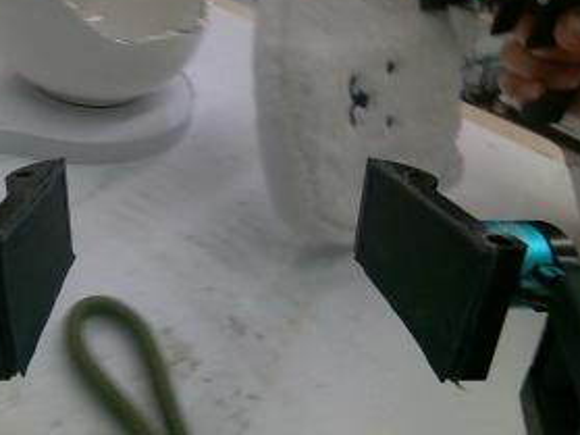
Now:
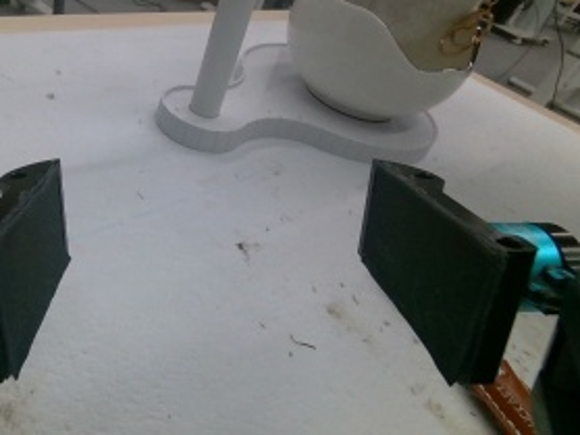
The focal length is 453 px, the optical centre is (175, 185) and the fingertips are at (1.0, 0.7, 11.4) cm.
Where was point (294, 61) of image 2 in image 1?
out of view
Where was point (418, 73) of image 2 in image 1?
[132, 45]
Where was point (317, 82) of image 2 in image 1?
[28, 72]
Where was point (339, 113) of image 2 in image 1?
[70, 104]
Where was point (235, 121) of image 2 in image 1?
out of view
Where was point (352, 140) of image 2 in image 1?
[70, 140]
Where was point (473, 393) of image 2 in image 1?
out of view
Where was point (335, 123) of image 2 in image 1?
[55, 121]
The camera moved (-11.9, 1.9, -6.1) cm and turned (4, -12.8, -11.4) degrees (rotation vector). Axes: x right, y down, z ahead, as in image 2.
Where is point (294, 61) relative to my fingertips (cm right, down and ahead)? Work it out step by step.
In image 1: out of view, so can't triangulate
Depth ≈ 34.2 cm
Right of the camera = (x - centre x) × depth / focal length = (294 - 175) × 34.2 / 453 = 9.0 cm
Down from the camera = (y - centre y) × depth / focal length = (61 - 185) × 34.2 / 453 = -9.4 cm
From the fingertips = (right, down, depth) - fingertips = (9.0, -9.4, 34.2) - (1.0, 0.7, 11.4) = (8.0, -10.1, 22.8) cm
Is that point where the fingertips would close? no
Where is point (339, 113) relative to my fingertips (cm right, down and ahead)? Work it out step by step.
In image 1: (70, 104)
Lens distortion: small
With the camera's turn undone = (70, 104) rotated by (-4, 12.8, 11.4) degrees = (187, 129)
Shift in x = 187 - 339 = -152 px
Pixels from centre = 187 - 175 = 12 px
Depth = (focal length × move right - pixels from centre × move ahead) / shift = (453 × (-11.9) - 12 × (-6.1)) / (-152) = (-5390.7 - (-73.2)) / (-152) = -5317.5 / (-152) = 35.0 cm
Right of the camera = (x - centre x) × depth / focal length = (339 - 175) × 35.0 / 453 = 12.7 cm
Down from the camera = (y - centre y) × depth / focal length = (113 - 185) × 35.0 / 453 = -5.6 cm
From the fingertips = (right, down, depth) - fingertips = (12.7, -5.6, 35.0) - (1.0, 0.7, 11.4) = (11.7, -6.3, 23.6) cm
Is that point where the fingertips would close? no
